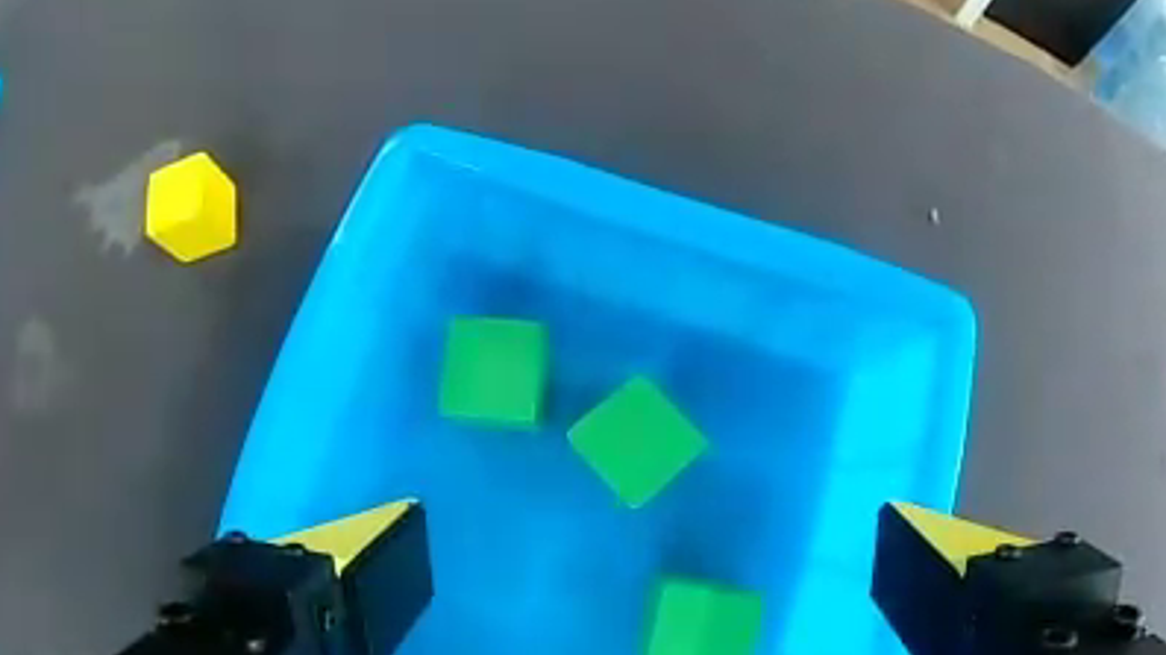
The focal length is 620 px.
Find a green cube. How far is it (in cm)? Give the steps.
Position in the image: (638, 439)
Edges: (603, 402), (671, 479)
Span in the image = √((671 − 603)² + (479 − 402)²) = 103 px
Actual span ≈ 2.8 cm
Depth = focal length × actual span ÷ span in the image = 620 × 2.8 ÷ 103 = 16.9 cm
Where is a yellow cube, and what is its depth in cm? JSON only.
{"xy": [189, 195], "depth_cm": 18.3}
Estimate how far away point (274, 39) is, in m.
0.24
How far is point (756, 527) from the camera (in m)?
0.19
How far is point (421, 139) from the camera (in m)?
0.15
